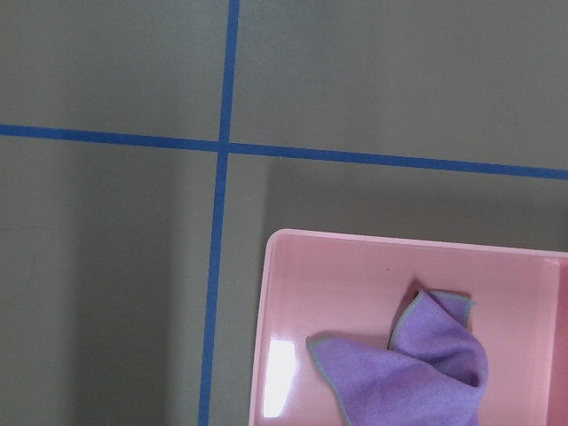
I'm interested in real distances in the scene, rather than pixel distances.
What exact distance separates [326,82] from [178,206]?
19.0cm

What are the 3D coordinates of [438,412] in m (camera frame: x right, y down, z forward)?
(0.134, 0.175, 0.356)

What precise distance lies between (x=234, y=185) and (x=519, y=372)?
1.151ft

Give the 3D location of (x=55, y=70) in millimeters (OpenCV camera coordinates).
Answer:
(-218, -134, 389)

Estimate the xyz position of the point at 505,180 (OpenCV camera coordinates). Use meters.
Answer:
(0.228, -0.032, 0.425)

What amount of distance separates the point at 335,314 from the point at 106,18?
365mm

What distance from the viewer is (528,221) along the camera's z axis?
16.81 inches

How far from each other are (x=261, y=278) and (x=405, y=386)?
0.165 meters

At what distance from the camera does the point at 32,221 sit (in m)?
0.386

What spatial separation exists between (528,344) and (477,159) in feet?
0.655

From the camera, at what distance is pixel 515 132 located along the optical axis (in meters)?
0.426

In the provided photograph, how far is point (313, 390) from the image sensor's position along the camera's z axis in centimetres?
40.9

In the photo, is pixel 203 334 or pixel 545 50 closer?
pixel 203 334

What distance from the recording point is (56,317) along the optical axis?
0.387 metres

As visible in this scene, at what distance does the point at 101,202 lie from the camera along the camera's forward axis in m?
0.391

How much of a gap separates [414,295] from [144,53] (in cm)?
35.8

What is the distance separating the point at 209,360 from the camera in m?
0.401

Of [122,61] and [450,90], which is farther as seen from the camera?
[450,90]

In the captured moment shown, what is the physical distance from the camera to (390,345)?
15.91 inches

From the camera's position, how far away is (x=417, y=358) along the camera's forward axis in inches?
15.38
